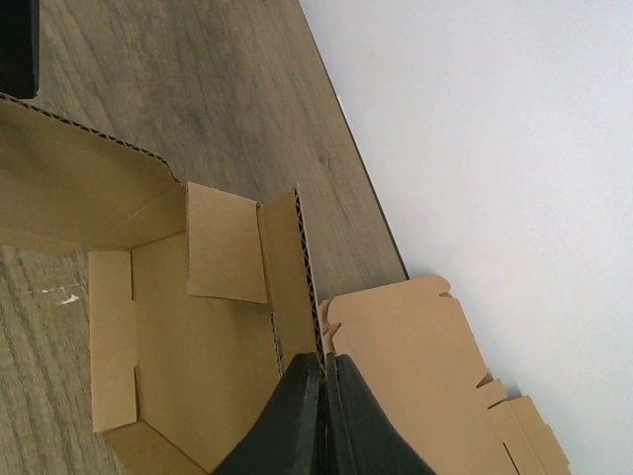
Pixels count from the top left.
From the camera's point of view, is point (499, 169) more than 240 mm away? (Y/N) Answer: Y
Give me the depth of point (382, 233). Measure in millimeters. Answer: Roughly 593 mm.
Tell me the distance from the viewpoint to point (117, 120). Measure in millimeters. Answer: Depth: 362 mm.
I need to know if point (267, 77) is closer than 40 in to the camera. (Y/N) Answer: Y
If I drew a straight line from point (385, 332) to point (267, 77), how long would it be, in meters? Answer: Just about 0.377 m.
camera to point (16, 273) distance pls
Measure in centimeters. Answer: It's about 27.0 cm away.
